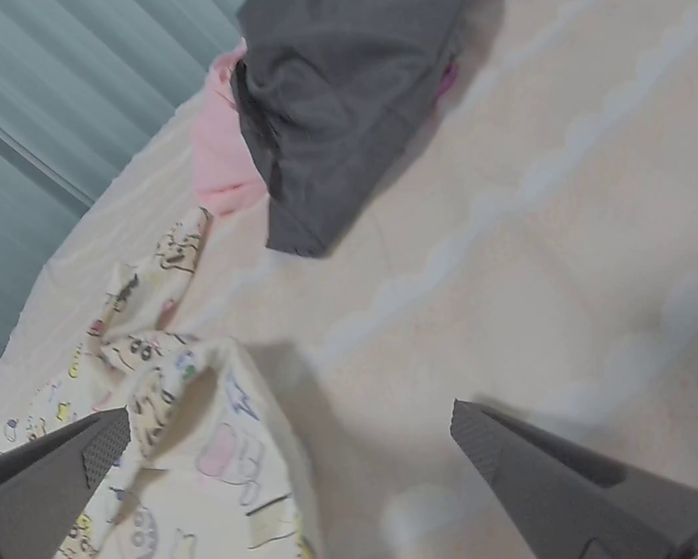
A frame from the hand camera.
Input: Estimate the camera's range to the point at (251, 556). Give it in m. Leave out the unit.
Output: 0.111
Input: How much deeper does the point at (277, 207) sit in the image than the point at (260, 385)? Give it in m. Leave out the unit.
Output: 0.056
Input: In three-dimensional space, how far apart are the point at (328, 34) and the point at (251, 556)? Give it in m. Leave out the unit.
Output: 0.256
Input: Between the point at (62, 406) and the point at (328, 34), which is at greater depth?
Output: point at (62, 406)
